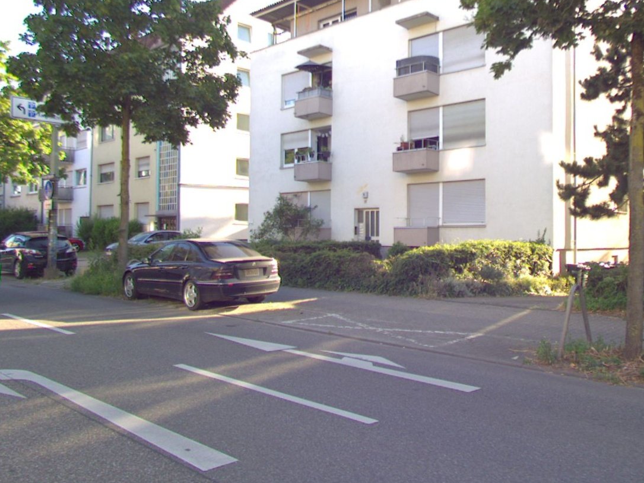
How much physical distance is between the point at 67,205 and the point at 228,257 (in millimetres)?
38408

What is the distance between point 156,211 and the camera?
3620 cm

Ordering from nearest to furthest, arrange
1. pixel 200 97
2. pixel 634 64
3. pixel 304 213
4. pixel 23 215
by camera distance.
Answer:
pixel 634 64, pixel 200 97, pixel 304 213, pixel 23 215

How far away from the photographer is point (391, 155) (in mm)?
23544

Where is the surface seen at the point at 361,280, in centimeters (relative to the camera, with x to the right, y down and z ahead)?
(100, 96, 1482)

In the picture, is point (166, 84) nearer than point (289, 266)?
Yes

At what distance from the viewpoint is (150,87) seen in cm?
1405

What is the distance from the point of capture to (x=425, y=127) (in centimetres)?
2245

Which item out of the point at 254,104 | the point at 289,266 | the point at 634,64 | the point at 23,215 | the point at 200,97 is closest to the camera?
the point at 634,64

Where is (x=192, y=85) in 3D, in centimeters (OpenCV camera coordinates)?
(-302, -356, 1417)

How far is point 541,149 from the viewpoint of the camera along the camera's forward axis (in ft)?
61.6

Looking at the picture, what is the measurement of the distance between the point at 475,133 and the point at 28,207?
143ft

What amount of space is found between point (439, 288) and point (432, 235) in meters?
8.42

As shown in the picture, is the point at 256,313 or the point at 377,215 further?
the point at 377,215

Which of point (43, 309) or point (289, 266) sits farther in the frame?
point (289, 266)

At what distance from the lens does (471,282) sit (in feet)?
46.9

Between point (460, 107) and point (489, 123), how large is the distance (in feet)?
4.81

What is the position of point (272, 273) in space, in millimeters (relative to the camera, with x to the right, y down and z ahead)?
(-996, 629, 12348)

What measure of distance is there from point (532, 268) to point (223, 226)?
22001 mm

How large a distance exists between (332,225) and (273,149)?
5580 mm

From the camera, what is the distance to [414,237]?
21770mm

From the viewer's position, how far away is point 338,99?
25.8 m

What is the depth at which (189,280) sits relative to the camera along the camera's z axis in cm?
1220
